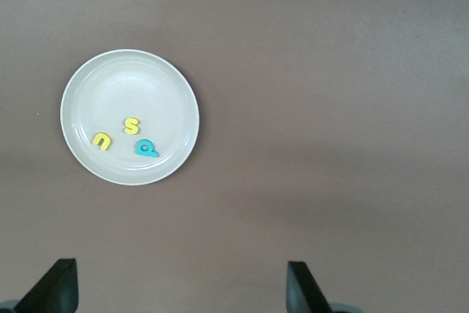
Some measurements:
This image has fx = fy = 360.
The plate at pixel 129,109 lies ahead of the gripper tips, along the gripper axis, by 38 cm.
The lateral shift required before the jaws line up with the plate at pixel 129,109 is 10 cm left.
